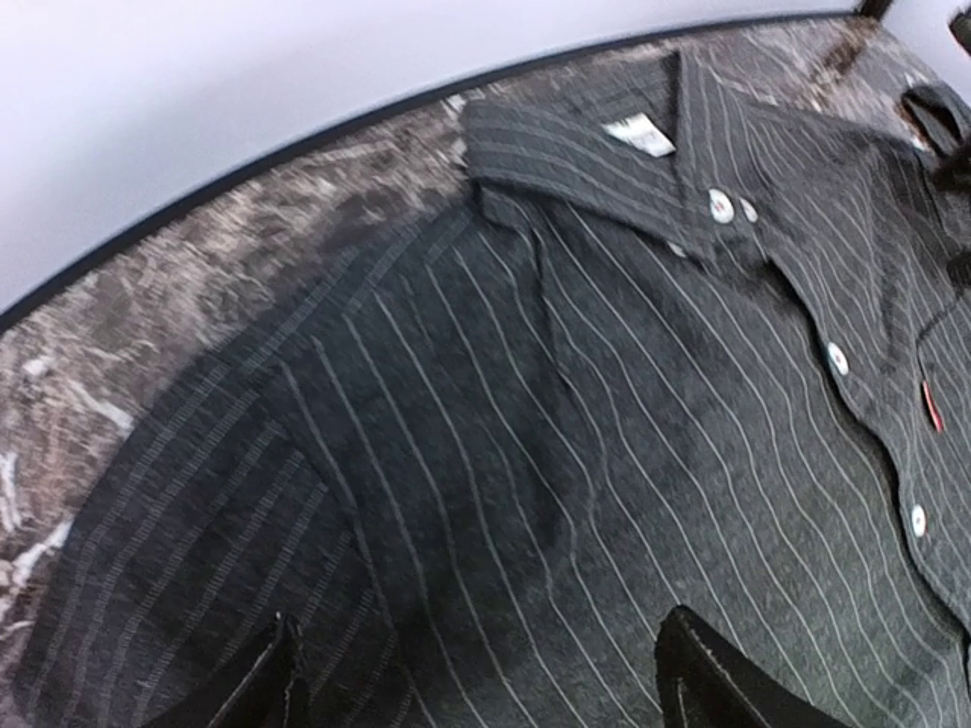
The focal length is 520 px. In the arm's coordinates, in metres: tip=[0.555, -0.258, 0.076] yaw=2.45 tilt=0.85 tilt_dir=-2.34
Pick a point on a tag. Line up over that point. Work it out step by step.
Tag: pixel (634, 129)
Spot straight below the gripper: (471, 627)
Gap right in the picture ≈ 0.082 m
Gap up in the picture ≈ 0.210 m
Picture right, in the arm's axes = (cos(yaw), sin(yaw)) = (cos(2.45), sin(2.45)) = (-0.770, 0.638)
Picture up, in the arm's axes = (-sin(yaw), cos(yaw)) = (-0.638, -0.770)
Move = gap right × picture right + gap up × picture up = 0.082 × (-0.770, 0.638) + 0.210 × (-0.638, -0.770) = (-0.197, -0.109) m
New position = tip + move = (0.555, -0.258) + (-0.197, -0.109) = (0.358, -0.367) m
Distance to move = √((-0.197)² + (-0.109)²) = 0.225 m
Lined up before the move (within 0.02 m)? 0.225 ≥ 0.02, so no
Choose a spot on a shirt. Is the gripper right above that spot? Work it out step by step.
Shirt: pixel (604, 395)
Spot straight below the gripper: (471, 627)
Gap right in the picture ≈ 0.042 m
Gap up in the picture ≈ 0.068 m
Picture right, in the arm's axes = (cos(yaw), sin(yaw)) = (cos(2.45), sin(2.45)) = (-0.770, 0.638)
Picture up, in the arm's axes = (-sin(yaw), cos(yaw)) = (-0.638, -0.770)
Move = gap right × picture right + gap up × picture up = 0.042 × (-0.770, 0.638) + 0.068 × (-0.638, -0.770) = (-0.076, -0.026) m
New position = tip + move = (0.555, -0.258) + (-0.076, -0.026) = (0.479, -0.284) m
Distance to move = √((-0.076)² + (-0.026)²) = 0.080 m
Lined up (within 0.02 m)? 0.080 ≥ 0.02, so no
